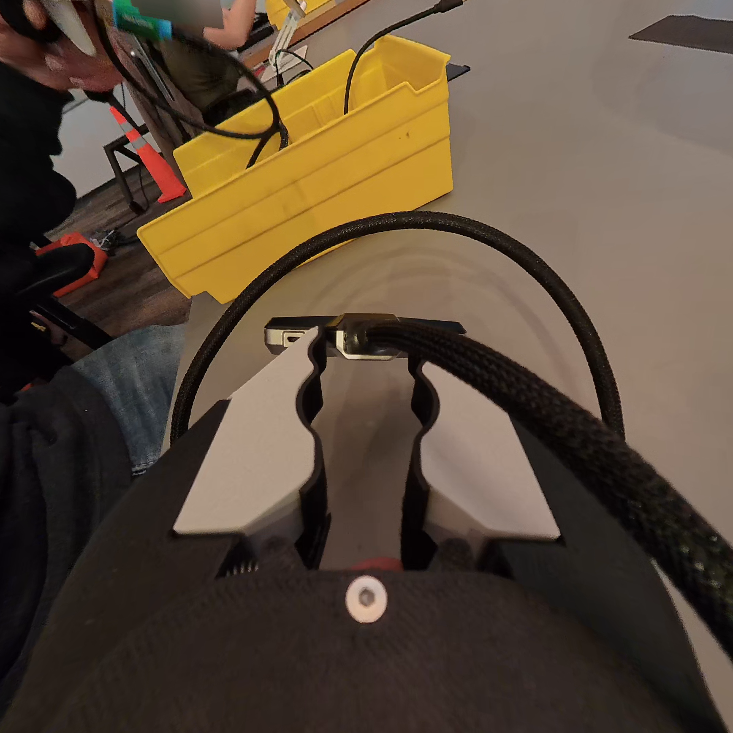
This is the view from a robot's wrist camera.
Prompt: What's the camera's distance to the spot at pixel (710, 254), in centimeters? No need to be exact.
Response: The spot at pixel (710, 254) sits about 20 centimeters away.

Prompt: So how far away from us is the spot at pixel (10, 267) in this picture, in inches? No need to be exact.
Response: I'd say 15 inches.

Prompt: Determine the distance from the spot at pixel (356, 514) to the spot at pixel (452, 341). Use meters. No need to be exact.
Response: Roughly 0.15 meters.

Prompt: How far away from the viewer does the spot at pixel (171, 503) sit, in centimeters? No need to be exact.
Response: 7 centimeters from the camera.

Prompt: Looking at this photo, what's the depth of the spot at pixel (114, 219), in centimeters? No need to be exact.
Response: That's 330 centimeters.

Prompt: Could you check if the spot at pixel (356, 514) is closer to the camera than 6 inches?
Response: no

